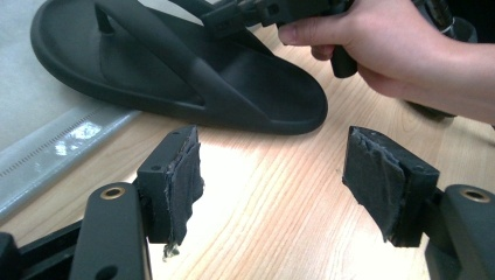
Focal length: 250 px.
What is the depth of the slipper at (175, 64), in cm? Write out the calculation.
True size ≈ 28.1 cm
Endpoints: (32, 28), (326, 102)
Size in pixels = sqrt((326 - 32)^2 + (102 - 28)^2) = 303 px
Depth = focal length * true size / size in pixels = 250 * 28.1 / 303 = 23.2 cm
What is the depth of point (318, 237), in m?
0.226
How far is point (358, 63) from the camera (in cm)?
22.8
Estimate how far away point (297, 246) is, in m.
0.217
